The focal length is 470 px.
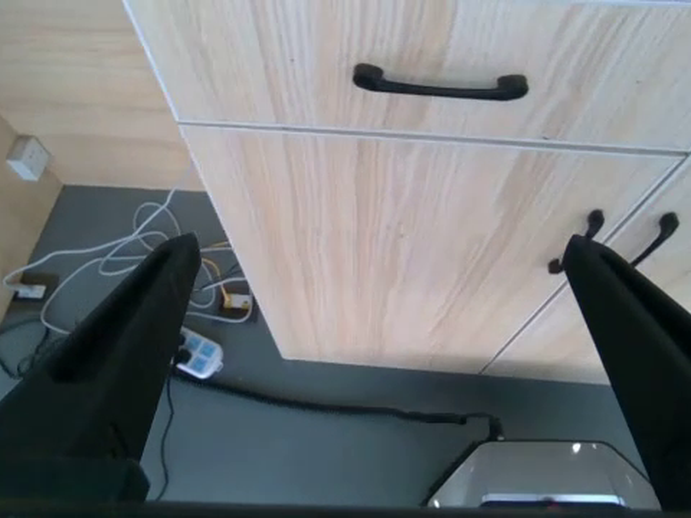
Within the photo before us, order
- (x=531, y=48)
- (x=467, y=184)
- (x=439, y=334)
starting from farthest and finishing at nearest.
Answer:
1. (x=439, y=334)
2. (x=467, y=184)
3. (x=531, y=48)

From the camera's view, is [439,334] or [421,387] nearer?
[439,334]

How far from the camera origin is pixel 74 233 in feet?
3.918

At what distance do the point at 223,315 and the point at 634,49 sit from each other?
960mm

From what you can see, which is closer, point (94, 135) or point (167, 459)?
point (167, 459)

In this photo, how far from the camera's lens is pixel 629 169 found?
16.61 inches

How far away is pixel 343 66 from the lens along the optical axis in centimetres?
34.8

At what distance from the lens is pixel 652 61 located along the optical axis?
0.324 m

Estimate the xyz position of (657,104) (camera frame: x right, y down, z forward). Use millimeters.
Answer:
(235, -117, 357)

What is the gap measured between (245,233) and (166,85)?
223 mm

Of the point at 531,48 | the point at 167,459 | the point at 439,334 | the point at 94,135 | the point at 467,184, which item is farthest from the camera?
the point at 94,135

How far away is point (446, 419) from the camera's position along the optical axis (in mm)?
1022

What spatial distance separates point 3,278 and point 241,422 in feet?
2.126

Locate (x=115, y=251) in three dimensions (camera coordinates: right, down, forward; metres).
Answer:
(-0.564, -0.019, 1.169)

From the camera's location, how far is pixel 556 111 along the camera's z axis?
1.213ft

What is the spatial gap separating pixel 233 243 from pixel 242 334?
54.8cm

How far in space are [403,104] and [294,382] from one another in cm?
80.0

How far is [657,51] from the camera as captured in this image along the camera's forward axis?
0.318 m

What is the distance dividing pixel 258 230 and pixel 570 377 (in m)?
0.801

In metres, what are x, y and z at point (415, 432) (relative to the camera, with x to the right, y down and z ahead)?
(0.149, 0.372, 1.014)

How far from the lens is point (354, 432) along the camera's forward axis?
1.011 meters

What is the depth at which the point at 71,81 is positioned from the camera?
966 mm

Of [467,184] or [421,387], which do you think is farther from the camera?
[421,387]
